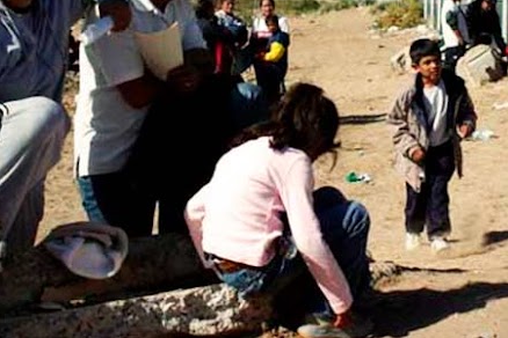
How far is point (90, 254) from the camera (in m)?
3.928
